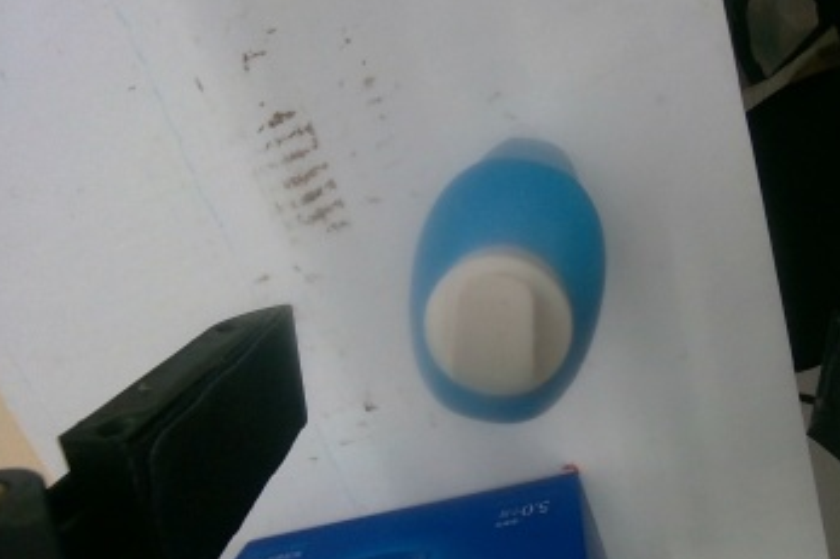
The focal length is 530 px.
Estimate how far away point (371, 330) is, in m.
0.322
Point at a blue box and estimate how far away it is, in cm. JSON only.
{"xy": [514, 531], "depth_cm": 30.3}
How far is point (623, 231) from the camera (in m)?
0.294
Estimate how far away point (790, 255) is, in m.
0.404
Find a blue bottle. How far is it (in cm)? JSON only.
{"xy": [509, 255], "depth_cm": 11.3}
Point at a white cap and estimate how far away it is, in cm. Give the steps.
Location: (499, 315)
Edges: (424, 323), (570, 323)
Apparent size = 570 - 424 = 146 px
Physical size ≈ 3.1 cm
Distance = focal length * physical size / apparent size = 530 * 3.1 / 146 = 11.3 cm
